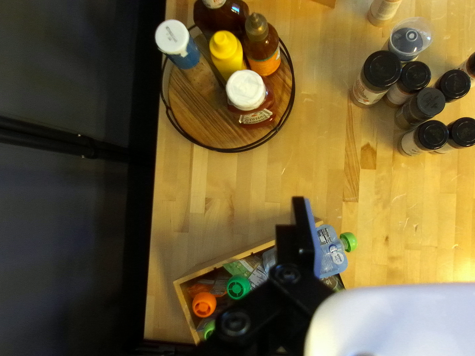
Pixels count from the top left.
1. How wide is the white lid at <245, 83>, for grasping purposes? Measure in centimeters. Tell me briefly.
To fit around the white lid at <245, 83>, the fingers should spread 5.3 cm.
